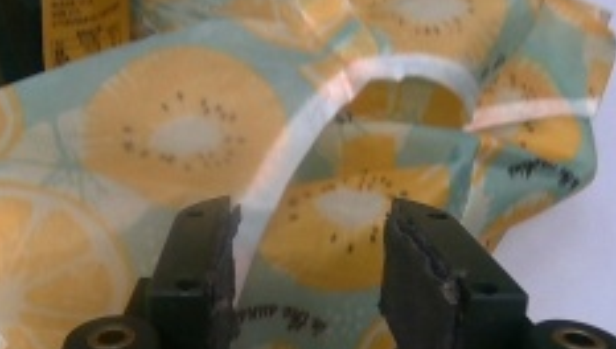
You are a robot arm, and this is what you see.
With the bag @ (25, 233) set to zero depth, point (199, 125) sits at 28 millimeters.
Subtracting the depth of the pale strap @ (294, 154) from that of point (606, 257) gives 103 millimeters.
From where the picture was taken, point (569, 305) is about 221 millimeters away.
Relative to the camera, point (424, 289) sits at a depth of 85 millimeters.
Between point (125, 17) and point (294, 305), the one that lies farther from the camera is point (125, 17).
